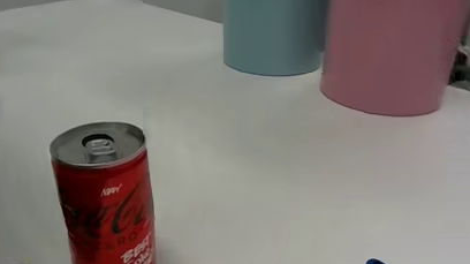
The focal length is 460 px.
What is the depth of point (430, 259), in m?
0.313
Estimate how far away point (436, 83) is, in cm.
50.8
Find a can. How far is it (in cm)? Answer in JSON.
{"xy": [105, 217], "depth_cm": 24.1}
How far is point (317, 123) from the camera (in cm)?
50.4
